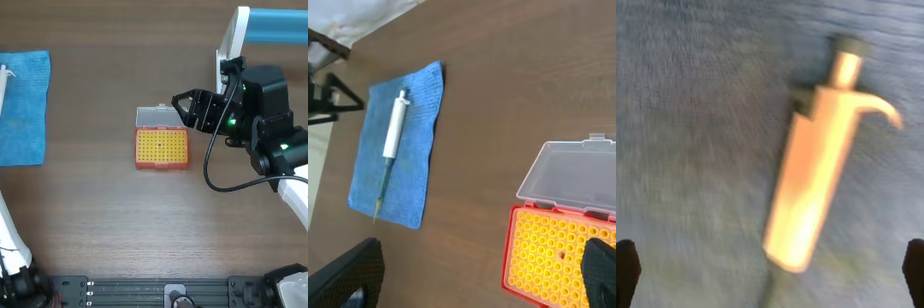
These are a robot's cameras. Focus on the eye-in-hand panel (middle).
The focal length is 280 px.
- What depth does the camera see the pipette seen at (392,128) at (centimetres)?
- around 57 centimetres
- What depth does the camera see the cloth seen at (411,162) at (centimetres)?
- around 53 centimetres
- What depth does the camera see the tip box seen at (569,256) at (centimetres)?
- around 23 centimetres
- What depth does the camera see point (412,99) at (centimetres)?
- around 58 centimetres
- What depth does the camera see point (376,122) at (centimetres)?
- around 67 centimetres
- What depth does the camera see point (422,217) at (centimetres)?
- around 48 centimetres
